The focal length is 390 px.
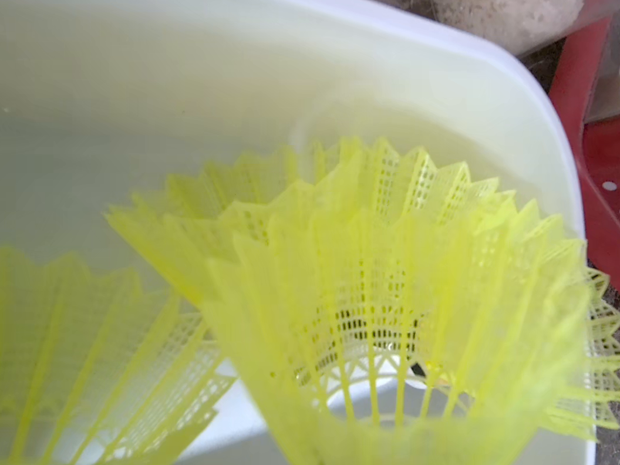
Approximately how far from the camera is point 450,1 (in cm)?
17.5

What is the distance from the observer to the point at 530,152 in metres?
0.12

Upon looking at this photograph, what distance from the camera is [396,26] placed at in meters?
0.09

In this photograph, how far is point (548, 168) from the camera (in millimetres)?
122

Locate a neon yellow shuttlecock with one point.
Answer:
[388, 349]

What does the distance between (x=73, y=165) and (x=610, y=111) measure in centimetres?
20.7

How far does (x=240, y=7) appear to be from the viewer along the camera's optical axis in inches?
3.26

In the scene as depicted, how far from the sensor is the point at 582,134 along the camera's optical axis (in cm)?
16.9

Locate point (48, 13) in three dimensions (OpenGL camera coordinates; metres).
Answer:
(-0.046, 0.037, -0.083)

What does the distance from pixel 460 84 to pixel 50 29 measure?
95 mm

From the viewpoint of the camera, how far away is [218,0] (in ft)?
0.27

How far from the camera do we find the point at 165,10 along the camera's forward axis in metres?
0.08

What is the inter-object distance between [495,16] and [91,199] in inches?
6.53

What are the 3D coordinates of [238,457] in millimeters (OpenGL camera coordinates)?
(-22, -70, -136)
